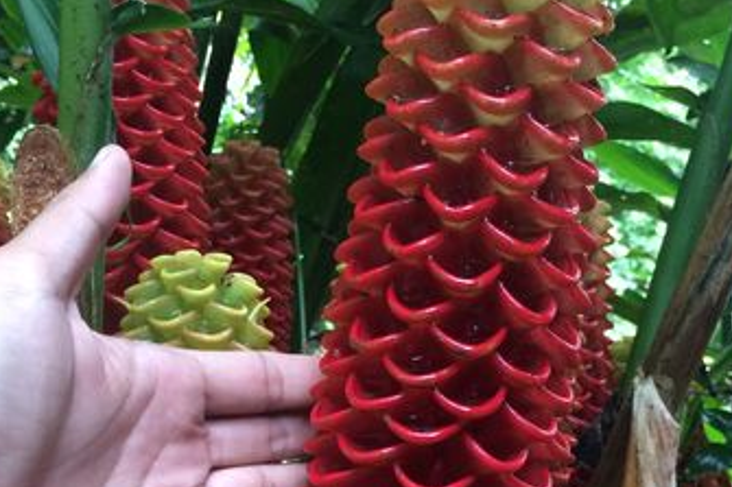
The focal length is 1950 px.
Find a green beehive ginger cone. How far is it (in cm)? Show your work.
Pixel: (197, 304)
Edge pixels: (125, 295), (267, 313)
Span in pixels = √((267 - 125)² + (313 - 295)²) = 143 px
Actual span ≈ 6.8 cm
Distance = focal length × actual span / span in pixels = 1950 × 6.8 / 143 = 92.7 cm
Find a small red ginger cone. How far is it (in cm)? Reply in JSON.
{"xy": [151, 81], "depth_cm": 99.3}
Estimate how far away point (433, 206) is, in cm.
81.3
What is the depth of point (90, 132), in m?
0.884
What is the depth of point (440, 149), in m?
0.808
